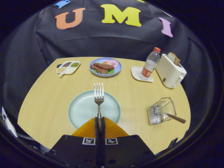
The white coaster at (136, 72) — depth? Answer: It's roughly 47.6 centimetres from the lens.
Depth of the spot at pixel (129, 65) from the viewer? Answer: Somewhere near 53.6 centimetres.
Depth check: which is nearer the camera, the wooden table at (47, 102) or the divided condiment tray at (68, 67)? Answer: The wooden table is closer to the camera.
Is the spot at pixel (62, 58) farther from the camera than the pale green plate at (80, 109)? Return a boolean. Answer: true
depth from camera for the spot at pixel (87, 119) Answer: It's 24.6 centimetres away.
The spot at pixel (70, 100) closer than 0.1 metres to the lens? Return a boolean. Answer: false
